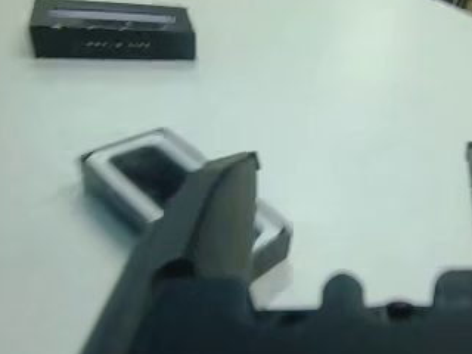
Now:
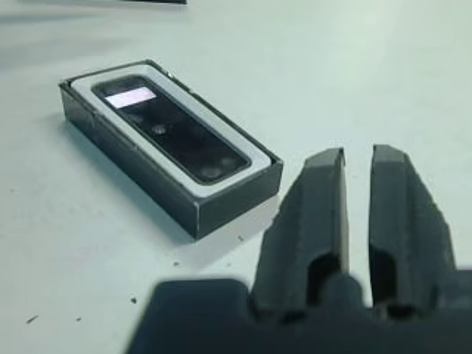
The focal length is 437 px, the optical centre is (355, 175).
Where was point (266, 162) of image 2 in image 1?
[275, 232]
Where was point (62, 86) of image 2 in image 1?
[81, 160]
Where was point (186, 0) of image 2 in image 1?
[195, 57]
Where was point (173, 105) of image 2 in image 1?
[186, 174]
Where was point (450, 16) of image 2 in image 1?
[450, 61]
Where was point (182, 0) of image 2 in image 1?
[190, 57]
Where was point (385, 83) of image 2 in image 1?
[387, 135]
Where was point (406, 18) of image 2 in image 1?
[407, 64]
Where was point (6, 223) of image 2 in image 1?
[27, 300]
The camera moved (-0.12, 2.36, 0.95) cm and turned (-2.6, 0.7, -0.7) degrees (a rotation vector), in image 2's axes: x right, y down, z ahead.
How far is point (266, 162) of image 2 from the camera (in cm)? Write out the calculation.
Match in image 1: (275, 232)
Lens distortion: small
Corrected for the turn = (275, 232) rotated by (2.6, -0.7, 0.7) degrees = (269, 211)
Disparity in y = 211 − 162 = 49 px
Pixels from centre = 211 − 175 = 36 px
Depth = (focal length × move down − pixels from centre × move ahead) ÷ disparity = (437 × 2.36 − 36 × 0.95) ÷ 49 = (1031.32 − 34.2) ÷ 49 = 997.12 ÷ 49 = 20.3 cm
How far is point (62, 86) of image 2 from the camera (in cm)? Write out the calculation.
Match in image 1: (81, 160)
Lens distortion: small
Corrected for the turn = (81, 160) rotated by (2.6, -0.7, 0.7) degrees = (73, 136)
Disparity in y = 136 − 86 = 50 px
Pixels from centre = 136 − 175 = -39 px
Depth = (focal length × move down − pixels from centre × move ahead) ÷ disparity = (437 × 2.36 − (-39) × 0.95) ÷ 50 = (1031.32 − (-37.05)) ÷ 50 = 1068.37 ÷ 50 = 21.4 cm
